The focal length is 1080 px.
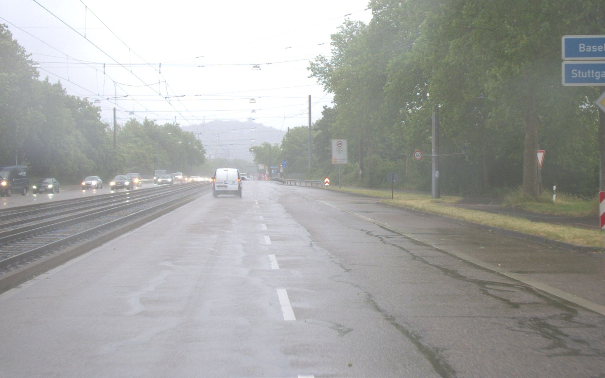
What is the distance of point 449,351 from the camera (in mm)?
9547

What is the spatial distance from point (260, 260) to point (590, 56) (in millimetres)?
9968

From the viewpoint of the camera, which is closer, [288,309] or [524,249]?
[288,309]

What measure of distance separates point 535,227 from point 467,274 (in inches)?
405

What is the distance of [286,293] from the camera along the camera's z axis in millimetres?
13661

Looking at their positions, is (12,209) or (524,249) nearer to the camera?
(524,249)

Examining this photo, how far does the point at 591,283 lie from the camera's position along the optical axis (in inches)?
609

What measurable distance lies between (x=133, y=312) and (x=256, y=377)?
154 inches

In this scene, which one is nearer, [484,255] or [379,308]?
[379,308]

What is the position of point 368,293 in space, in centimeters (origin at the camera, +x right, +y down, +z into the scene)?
(87, 137, 1379)

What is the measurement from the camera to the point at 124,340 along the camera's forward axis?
988 cm

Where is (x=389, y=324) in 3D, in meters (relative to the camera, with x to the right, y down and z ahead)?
(0.91, 1.42, 11.05)

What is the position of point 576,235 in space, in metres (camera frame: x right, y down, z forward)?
(6.10, 1.10, 23.90)

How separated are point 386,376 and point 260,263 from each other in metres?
10.3

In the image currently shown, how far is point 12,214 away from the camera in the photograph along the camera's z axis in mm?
40684

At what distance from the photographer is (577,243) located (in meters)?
22.4

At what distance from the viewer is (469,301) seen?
42.5ft

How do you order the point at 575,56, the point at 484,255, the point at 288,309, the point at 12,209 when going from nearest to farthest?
the point at 288,309
the point at 484,255
the point at 575,56
the point at 12,209

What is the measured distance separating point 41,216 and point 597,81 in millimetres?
23188

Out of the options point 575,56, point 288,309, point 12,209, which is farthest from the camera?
point 12,209

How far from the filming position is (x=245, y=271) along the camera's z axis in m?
16.8

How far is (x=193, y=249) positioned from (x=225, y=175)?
43.5 metres

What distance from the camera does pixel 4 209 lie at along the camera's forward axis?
1605 inches
